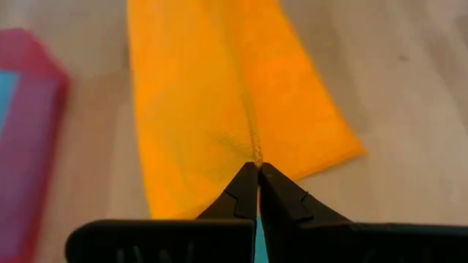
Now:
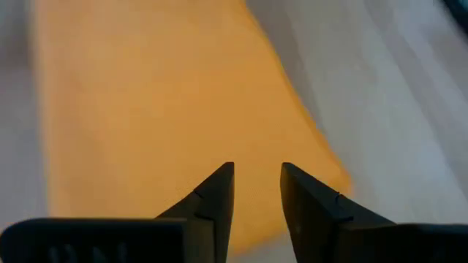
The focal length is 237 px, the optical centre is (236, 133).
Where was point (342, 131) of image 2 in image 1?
[374, 101]
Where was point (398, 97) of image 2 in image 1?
[423, 74]
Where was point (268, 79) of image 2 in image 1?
[314, 64]
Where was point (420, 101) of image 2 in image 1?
[444, 77]
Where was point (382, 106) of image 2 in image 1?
[408, 82]
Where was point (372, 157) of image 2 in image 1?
[398, 121]
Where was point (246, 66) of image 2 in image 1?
[297, 54]
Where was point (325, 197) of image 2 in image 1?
on the gripper
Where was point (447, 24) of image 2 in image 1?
out of view
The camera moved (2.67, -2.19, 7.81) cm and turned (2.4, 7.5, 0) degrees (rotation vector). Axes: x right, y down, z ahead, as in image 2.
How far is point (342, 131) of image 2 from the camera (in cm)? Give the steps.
In image 1: (374, 101)
Lens distortion: small
Without the rotation = (374, 101) rotated by (-2.4, -7.5, 0) degrees = (335, 113)
Disparity in y = 113 - 131 = -18 px
Pixels from centre = 113 - 133 = -20 px
Depth = (focal length × move down - pixels from centre × move ahead) / disparity = (237 × (-2.19) - (-20) × 7.81) / (-18) = (-519.03 - (-156.2)) / (-18) = -362.83 / (-18) = 20.2 cm
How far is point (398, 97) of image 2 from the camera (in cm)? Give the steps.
In image 1: (423, 74)
Lens distortion: small
Without the rotation = (423, 74) rotated by (-2.4, -7.5, 0) degrees = (376, 89)
Disparity in x = 376 - 398 = -22 px
Pixels from centre = 376 - 236 = 140 px
Depth = (focal length × move right - pixels from centre × move ahead) / disparity = (237 × 2.67 - 140 × 7.81) / (-22) = (632.79 - 1093.4) / (-22) = -460.61 / (-22) = 20.9 cm
